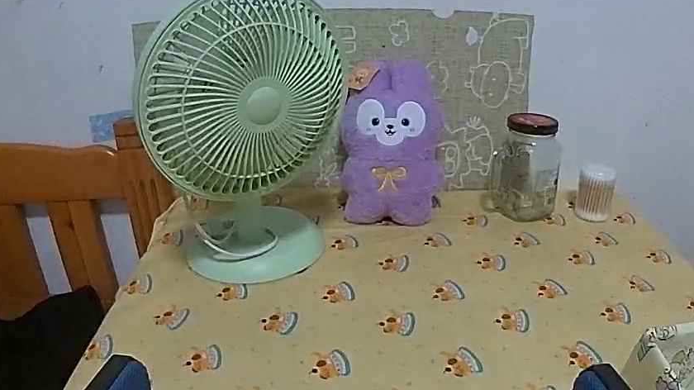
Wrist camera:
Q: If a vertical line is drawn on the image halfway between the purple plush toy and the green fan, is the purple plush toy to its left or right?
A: right
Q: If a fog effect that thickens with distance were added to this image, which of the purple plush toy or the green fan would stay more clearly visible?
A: the green fan
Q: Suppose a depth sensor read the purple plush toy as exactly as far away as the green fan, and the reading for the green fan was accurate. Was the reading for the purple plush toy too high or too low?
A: too low
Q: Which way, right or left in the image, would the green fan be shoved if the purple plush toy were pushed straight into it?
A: left
